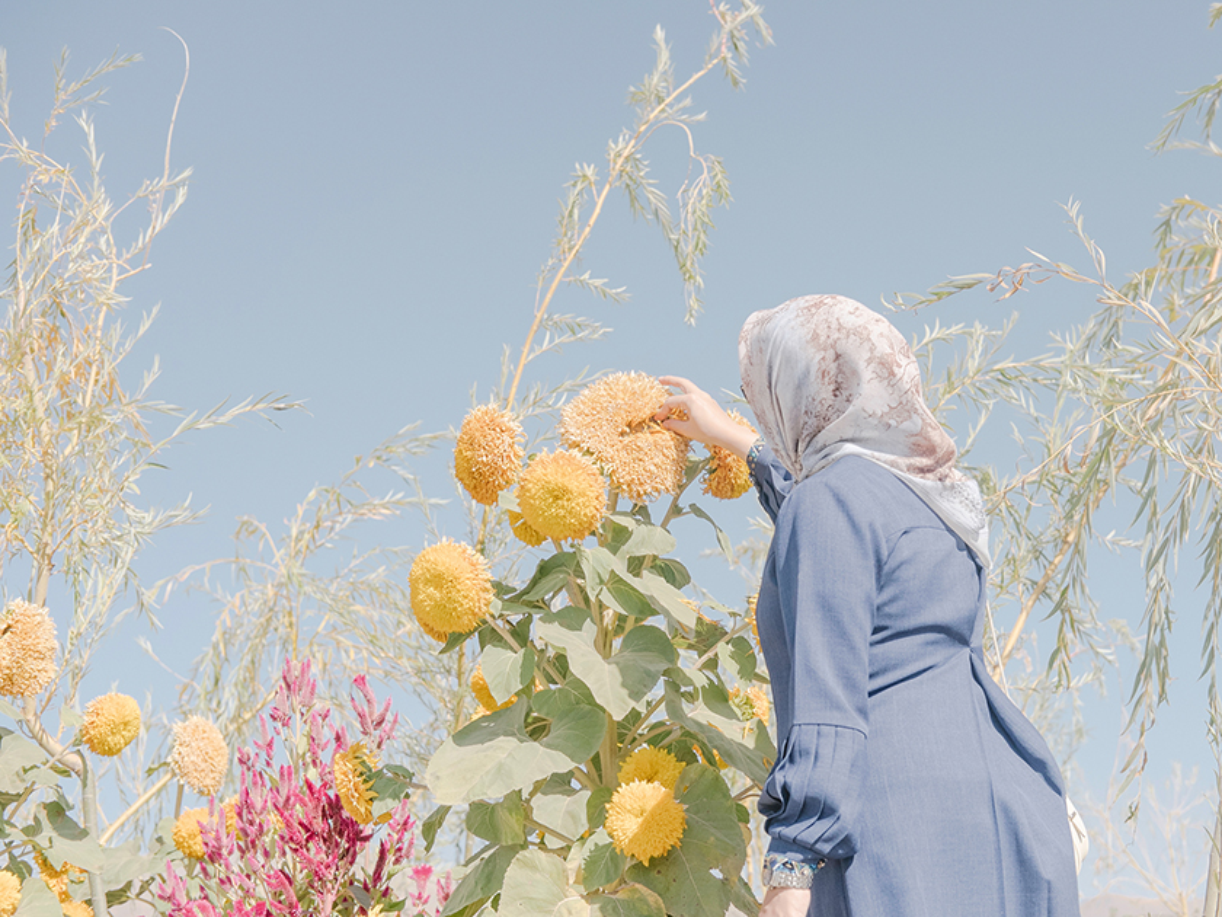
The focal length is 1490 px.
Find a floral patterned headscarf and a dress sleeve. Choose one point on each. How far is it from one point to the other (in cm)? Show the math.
Floral patterned headscarf: at (853, 403), depth: about 201.0 cm
Dress sleeve: at (824, 673), depth: about 184.0 cm
Offset across the image: about 34.4 cm
Depth offset = 201.0 - 184.0 = 17.0 cm
Straight-line distance = sqrt(offset across the image^2 + depth offset^2) = sqrt(34.4^2 + 17.0^2) = 38.4 cm
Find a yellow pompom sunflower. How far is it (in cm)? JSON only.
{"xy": [627, 434], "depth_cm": 231.7}
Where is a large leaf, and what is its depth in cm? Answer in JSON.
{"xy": [509, 754], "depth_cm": 214.5}
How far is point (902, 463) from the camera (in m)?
2.033
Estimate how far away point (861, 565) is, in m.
1.892
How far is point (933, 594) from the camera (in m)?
1.952
